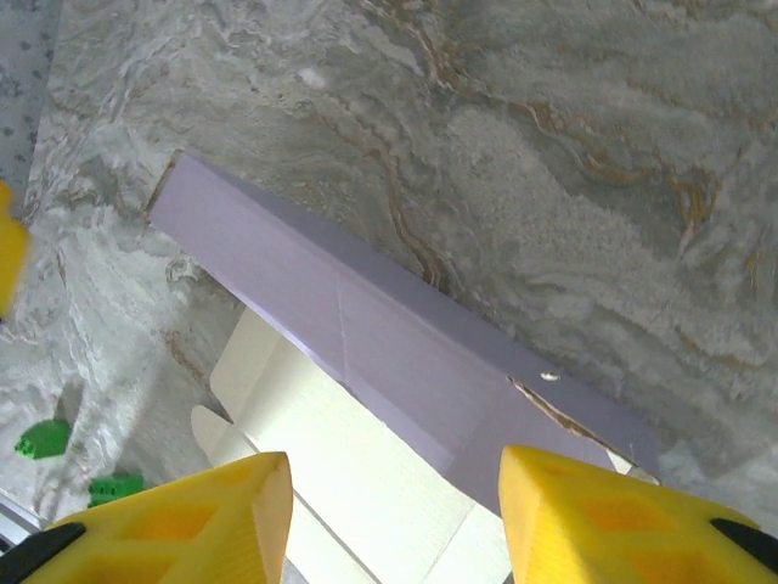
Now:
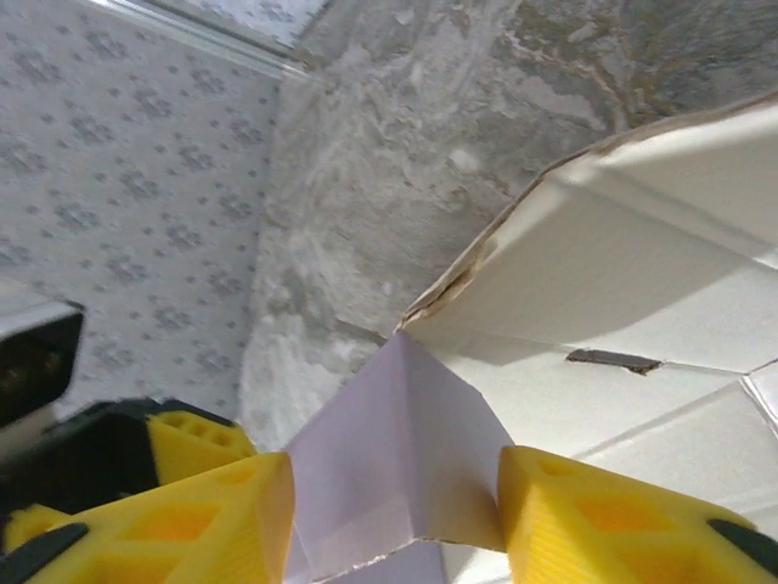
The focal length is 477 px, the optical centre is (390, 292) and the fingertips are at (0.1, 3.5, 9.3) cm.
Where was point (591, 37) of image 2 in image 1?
[418, 9]
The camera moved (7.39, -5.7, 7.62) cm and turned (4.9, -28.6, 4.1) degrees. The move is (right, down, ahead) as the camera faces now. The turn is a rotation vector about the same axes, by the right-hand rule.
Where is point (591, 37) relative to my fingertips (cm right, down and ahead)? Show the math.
Match in image 1: (418, 9)
Lens distortion: small
Corrected for the turn = (418, 9) rotated by (-4.9, 28.6, -4.1) degrees = (655, 13)
Parallax in x = 655 - 591 = 64 px
Pixels from centre = 655 - 390 = 265 px
Depth = (focal length × move right - pixels from centre × move ahead) / parallax = (477 × 7.39 - 265 × 7.62) / 64 = (3525.03 - 2019.3) / 64 = 1505.73 / 64 = 23.5 cm
Right of the camera ≈ 10.1 cm
Down from the camera ≈ -12.7 cm
From the fingertips = (right, down, depth) - fingertips = (10.1, -12.7, 23.5) - (0.1, 3.5, 9.3) = (10.0, -16.2, 14.2) cm
Between the fingers? no
